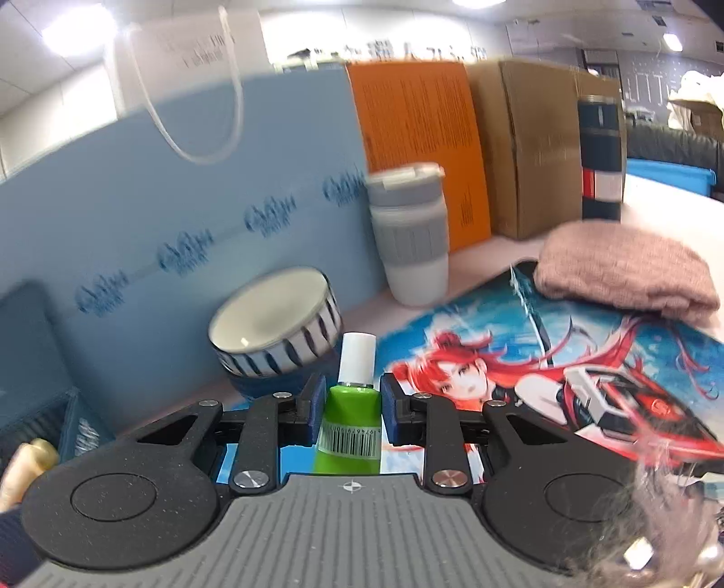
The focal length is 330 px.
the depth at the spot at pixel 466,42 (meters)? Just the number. 3.934
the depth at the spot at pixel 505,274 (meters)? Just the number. 0.392
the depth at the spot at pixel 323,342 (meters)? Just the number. 0.250
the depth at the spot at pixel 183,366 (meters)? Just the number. 0.300
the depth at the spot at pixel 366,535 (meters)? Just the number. 0.043
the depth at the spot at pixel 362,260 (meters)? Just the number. 0.382
